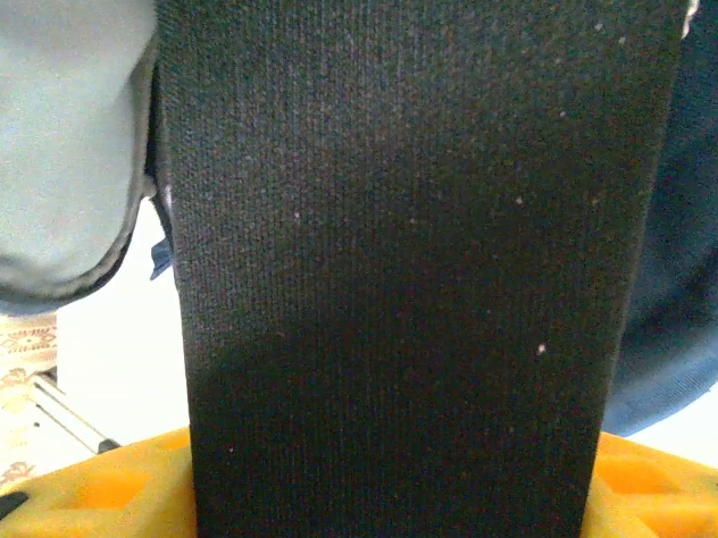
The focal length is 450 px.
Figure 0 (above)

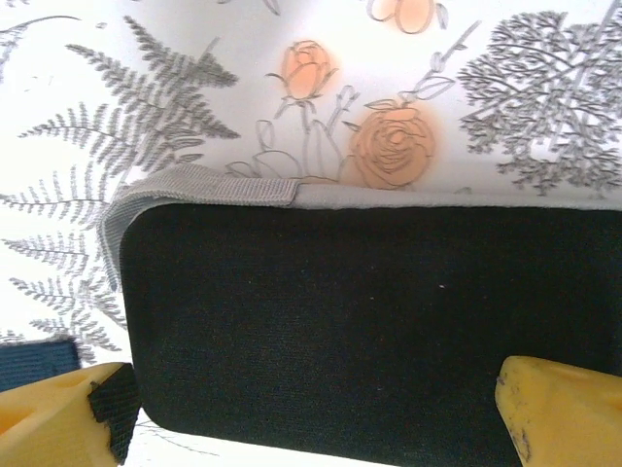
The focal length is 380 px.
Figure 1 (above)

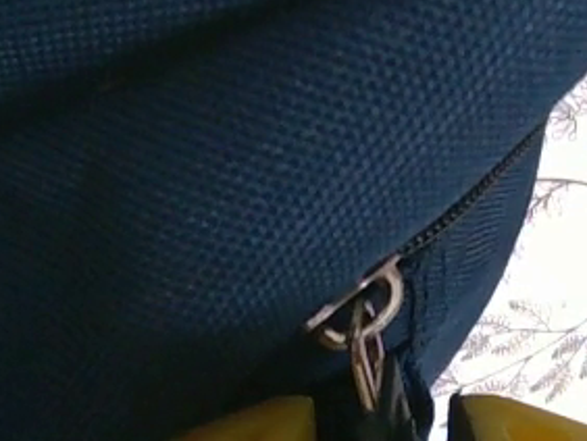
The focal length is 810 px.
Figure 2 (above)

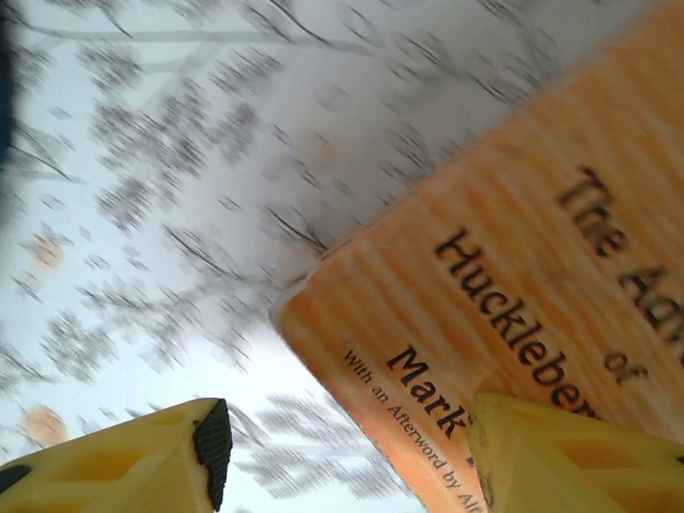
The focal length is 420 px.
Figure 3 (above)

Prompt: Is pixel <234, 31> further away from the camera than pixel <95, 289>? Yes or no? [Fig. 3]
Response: No

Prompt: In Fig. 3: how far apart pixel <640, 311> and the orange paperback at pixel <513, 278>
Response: Roughly 2.5 cm

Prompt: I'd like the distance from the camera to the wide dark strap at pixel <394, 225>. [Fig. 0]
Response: Roughly 5.3 cm

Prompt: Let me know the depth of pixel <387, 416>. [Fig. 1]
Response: Roughly 10.8 cm

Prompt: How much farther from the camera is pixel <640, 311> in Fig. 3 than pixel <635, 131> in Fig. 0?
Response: 3.1 cm

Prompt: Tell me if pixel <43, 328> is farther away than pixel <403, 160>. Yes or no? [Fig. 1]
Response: Yes

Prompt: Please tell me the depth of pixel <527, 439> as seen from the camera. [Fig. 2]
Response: Roughly 7.9 cm

